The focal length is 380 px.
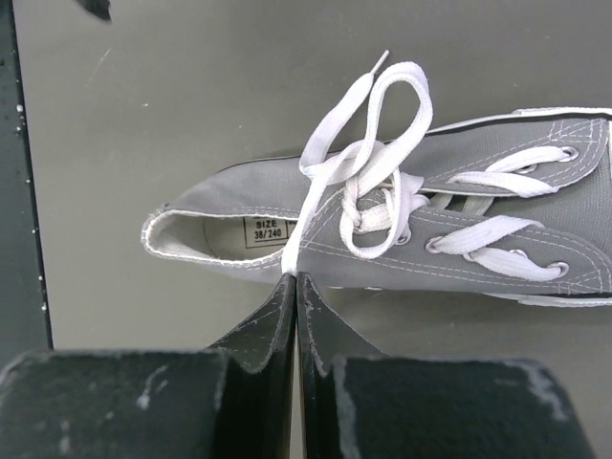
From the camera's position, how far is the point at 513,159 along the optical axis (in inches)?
6.28

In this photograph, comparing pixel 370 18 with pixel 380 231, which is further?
pixel 370 18

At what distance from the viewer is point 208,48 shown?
242mm

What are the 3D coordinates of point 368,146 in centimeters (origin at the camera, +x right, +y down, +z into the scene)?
(2.3, -3.1, 13.6)

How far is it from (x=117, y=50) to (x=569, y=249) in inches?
11.57

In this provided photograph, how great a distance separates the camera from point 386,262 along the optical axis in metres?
0.15

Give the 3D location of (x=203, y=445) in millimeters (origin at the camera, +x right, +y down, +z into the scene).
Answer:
(-8, 17, 30)

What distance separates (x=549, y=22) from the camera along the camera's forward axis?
0.19 m

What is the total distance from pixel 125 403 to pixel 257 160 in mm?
204

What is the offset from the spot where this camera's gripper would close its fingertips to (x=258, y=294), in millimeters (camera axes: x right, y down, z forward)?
(-25, 17, 80)

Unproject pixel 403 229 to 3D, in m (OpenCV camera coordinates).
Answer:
(0.036, -0.001, 0.140)

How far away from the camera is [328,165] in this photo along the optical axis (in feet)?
0.46

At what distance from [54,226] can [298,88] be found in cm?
20.1

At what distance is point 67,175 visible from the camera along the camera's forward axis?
0.27 meters

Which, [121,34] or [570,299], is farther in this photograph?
[121,34]

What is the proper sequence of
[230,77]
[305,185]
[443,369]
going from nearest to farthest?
1. [443,369]
2. [305,185]
3. [230,77]

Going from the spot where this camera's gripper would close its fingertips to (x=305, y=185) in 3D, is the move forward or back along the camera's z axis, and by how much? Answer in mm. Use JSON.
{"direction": "forward", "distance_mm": 28}

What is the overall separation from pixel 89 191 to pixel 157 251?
13.9cm

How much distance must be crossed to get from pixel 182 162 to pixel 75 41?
129 millimetres

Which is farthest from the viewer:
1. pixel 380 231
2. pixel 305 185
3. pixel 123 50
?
pixel 123 50

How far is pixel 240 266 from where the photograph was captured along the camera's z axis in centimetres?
16.3

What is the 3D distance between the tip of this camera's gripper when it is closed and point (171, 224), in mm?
66

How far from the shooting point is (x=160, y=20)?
252mm

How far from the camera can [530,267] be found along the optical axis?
14.6 cm

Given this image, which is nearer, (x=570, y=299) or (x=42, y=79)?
(x=570, y=299)

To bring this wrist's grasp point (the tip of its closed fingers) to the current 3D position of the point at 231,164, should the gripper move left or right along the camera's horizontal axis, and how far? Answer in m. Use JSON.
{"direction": "left", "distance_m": 0.043}

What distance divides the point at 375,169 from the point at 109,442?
0.12m
